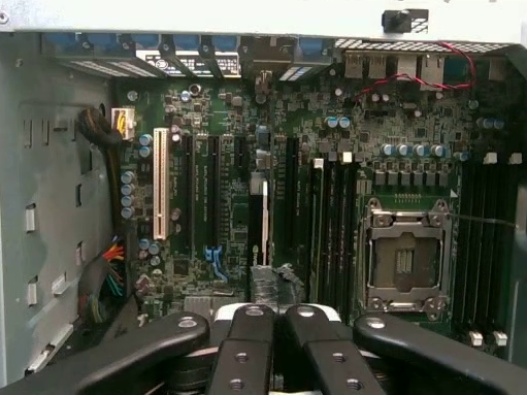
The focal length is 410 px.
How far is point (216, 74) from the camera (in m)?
0.294
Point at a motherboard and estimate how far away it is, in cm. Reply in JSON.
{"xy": [322, 179], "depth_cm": 29.4}
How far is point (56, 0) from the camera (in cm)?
16.4
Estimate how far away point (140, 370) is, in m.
0.087
